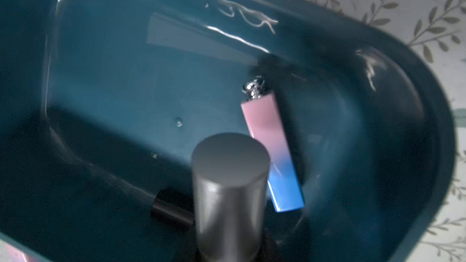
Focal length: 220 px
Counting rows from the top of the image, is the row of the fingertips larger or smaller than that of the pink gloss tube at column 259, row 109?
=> Larger
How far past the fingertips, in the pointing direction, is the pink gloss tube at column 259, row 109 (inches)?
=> 1.9 in
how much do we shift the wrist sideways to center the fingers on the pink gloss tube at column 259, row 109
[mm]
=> Right: 14 mm
